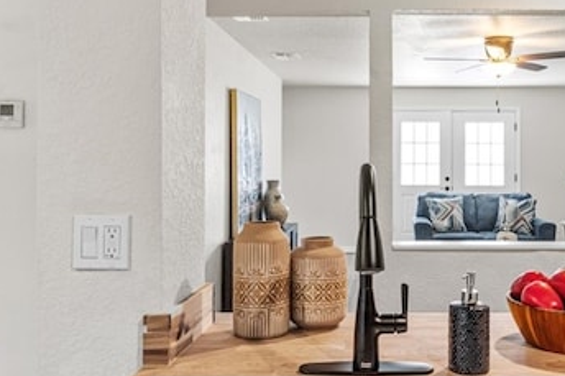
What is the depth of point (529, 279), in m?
1.411
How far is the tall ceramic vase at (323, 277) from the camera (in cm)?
145.5
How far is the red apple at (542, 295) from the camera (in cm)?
133.1
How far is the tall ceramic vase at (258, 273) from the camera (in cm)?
139.5
